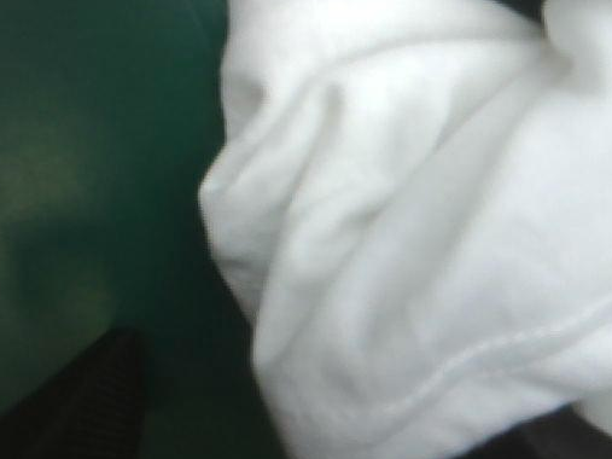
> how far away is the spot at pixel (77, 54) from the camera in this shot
3.9 inches
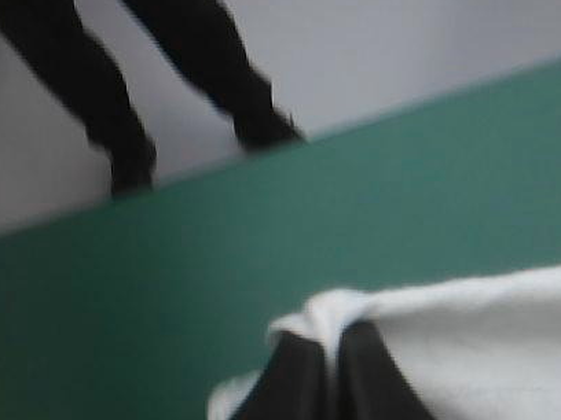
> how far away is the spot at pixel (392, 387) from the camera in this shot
3.6 inches
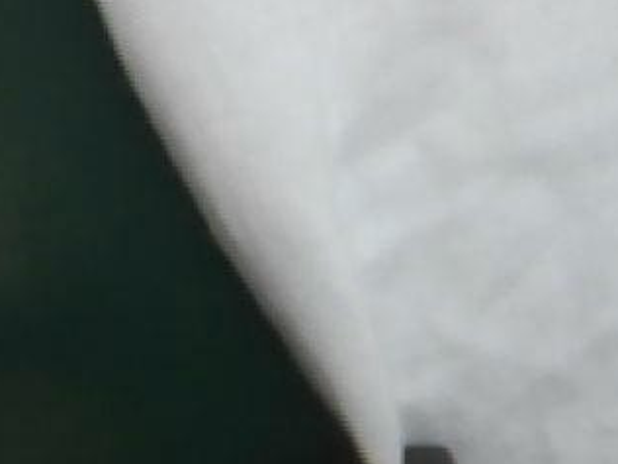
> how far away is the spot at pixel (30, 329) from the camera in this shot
3.9 inches
